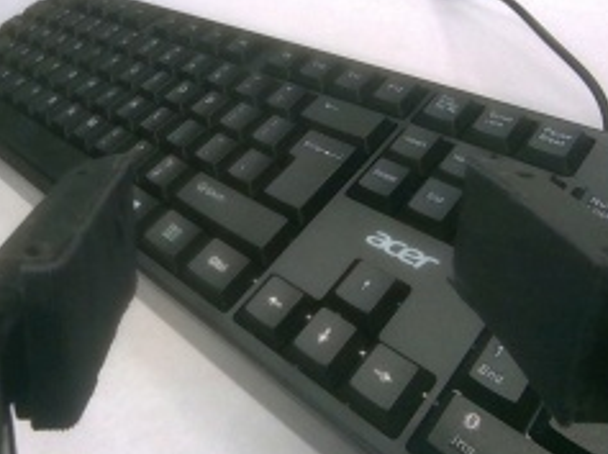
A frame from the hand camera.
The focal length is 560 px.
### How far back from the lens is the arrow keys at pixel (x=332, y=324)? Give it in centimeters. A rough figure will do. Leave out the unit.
16

